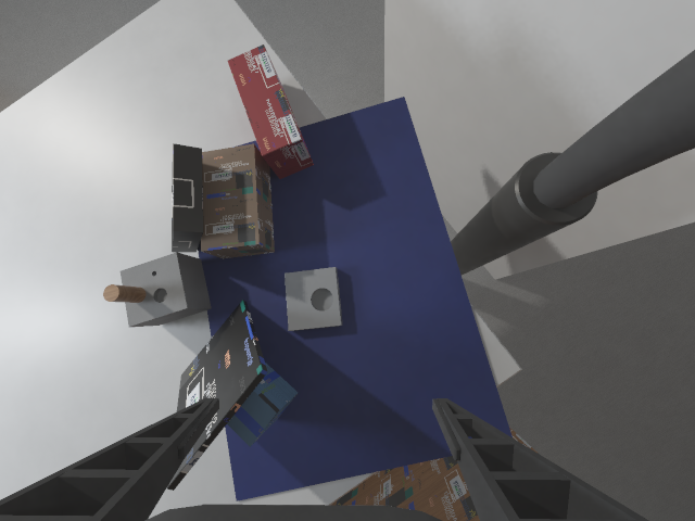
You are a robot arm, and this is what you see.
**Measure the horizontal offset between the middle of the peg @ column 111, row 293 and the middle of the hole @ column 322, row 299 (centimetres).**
around 21.0 centimeters

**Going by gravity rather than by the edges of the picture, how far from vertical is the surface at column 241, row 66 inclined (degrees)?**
around 90 degrees

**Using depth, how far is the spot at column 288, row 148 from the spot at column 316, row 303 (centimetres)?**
around 18.8 centimeters

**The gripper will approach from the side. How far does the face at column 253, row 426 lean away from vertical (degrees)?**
around 90 degrees

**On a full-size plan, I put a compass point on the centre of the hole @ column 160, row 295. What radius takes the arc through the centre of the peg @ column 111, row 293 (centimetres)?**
around 2.7 centimeters

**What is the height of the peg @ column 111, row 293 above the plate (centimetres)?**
around 3.7 centimeters

